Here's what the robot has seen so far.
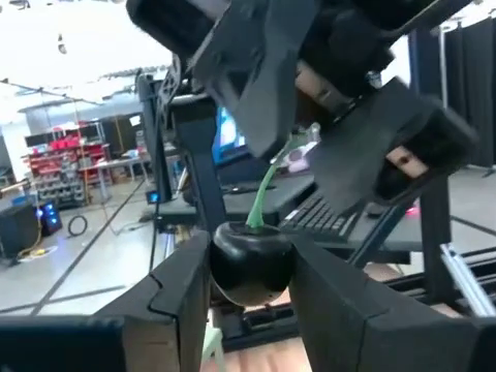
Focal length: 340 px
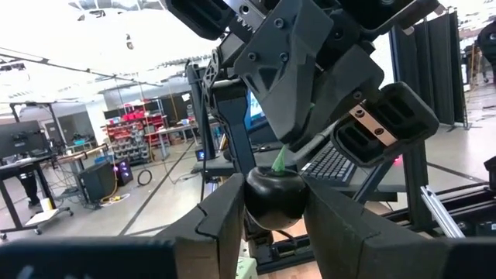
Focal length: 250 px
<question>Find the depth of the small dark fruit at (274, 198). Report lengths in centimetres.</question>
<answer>8.6 cm</answer>
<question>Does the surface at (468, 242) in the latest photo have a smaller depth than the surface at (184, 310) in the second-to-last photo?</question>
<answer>Yes</answer>
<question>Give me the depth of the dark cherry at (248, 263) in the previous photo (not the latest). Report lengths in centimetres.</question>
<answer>8.7 cm</answer>
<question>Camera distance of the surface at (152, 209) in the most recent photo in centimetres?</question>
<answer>321.9 cm</answer>
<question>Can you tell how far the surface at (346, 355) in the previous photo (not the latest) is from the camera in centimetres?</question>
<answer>6.7 cm</answer>
